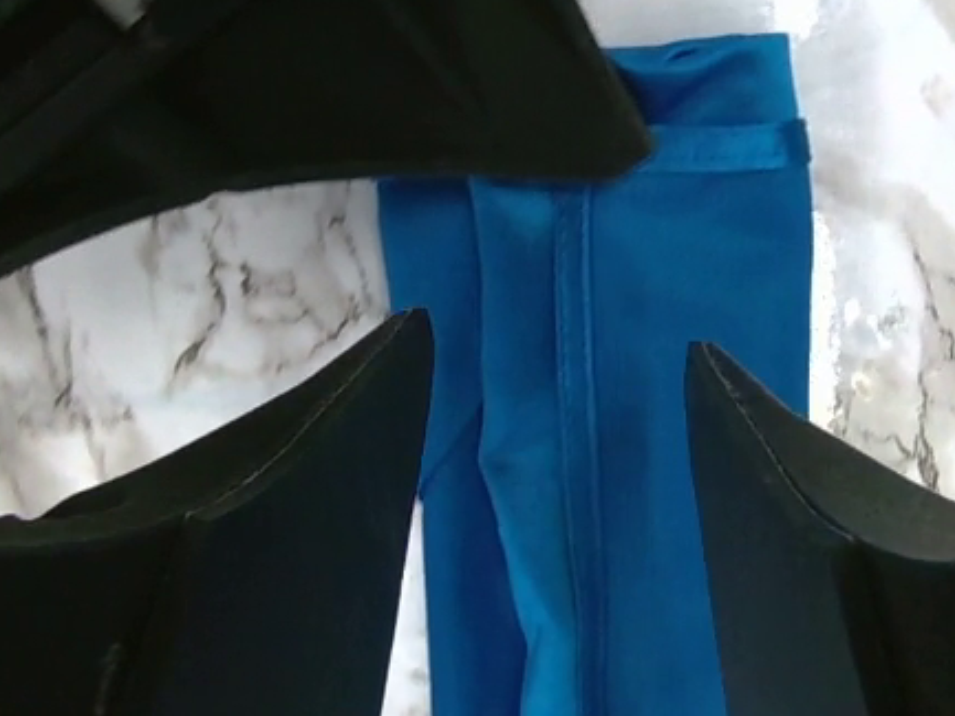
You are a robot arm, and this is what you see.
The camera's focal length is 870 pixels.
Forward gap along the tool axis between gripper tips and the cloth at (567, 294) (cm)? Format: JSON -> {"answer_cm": 3.0}
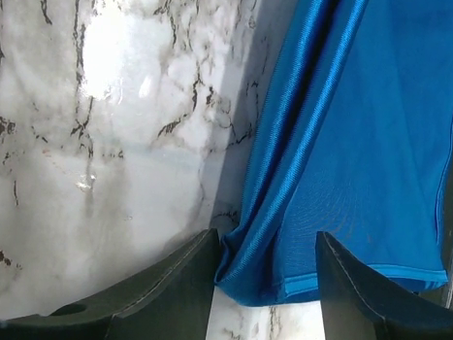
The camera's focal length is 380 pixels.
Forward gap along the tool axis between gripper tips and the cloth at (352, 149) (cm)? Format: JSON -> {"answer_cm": 6.7}
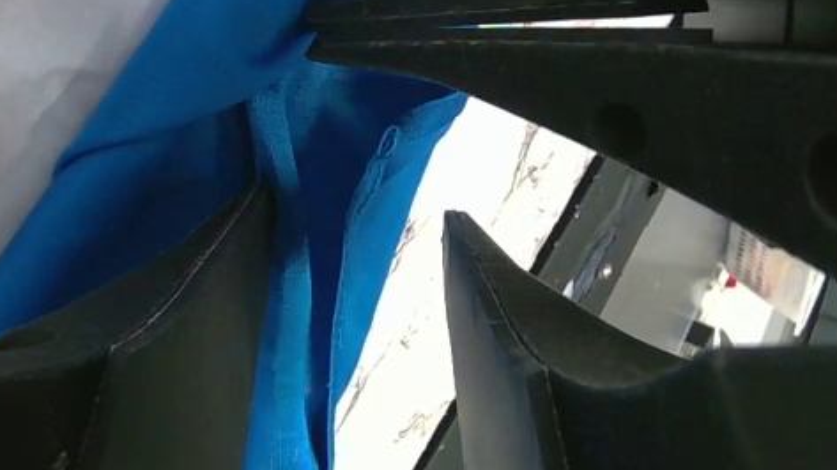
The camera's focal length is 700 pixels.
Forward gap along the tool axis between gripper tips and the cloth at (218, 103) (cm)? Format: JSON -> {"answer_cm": 0.8}
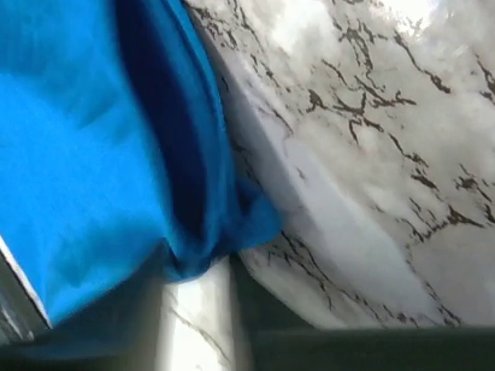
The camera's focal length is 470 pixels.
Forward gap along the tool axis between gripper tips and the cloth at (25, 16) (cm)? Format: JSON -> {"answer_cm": 9.3}
